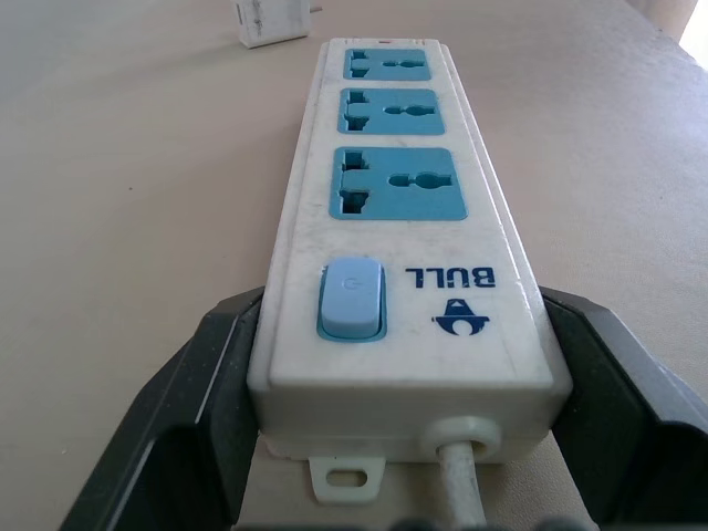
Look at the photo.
1. From the camera's point of view, is the blue switch at (351, 298) or the spot at pixel (318, 195) farther away?
the spot at pixel (318, 195)
2. From the camera's point of view, is the spot at pixel (439, 103) or the spot at pixel (492, 447) farther away?
the spot at pixel (439, 103)
3. From the camera's point of view, is the spot at pixel (501, 435) or the spot at pixel (385, 136) farther away?
the spot at pixel (385, 136)
4. How far away does the spot at pixel (384, 280) sit from the point where this was shot?
87 millimetres
5. Find the depth of the spot at pixel (497, 245).
95 millimetres
6. Distance from the blue switch at (351, 298) to the spot at pixel (384, 280)?
10 millimetres
7. Let me check the distance from the spot at pixel (318, 195) to the spot at pixel (497, 245).
45 millimetres
